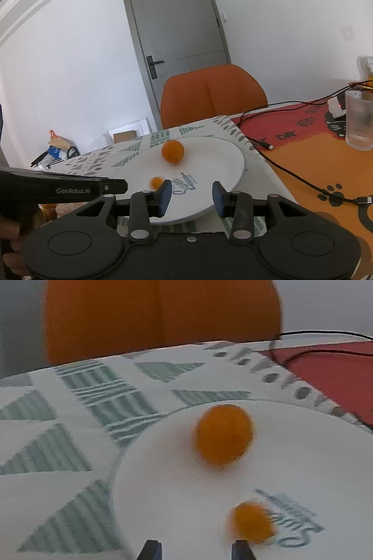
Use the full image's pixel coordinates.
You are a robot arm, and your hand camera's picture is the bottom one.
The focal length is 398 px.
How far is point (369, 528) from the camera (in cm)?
24.2
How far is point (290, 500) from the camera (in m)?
0.271
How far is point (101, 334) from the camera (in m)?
0.629
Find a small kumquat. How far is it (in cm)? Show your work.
Pixel: (252, 522)
Edges: (243, 502), (257, 544)
Apparent size = √((257 − 243)² + (544 − 502)²) = 44 px
True size ≈ 2.7 cm
Depth = focal length × true size / apparent size = 398 × 2.7 / 44 = 24.4 cm
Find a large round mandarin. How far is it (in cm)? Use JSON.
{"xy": [222, 434], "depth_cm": 26.8}
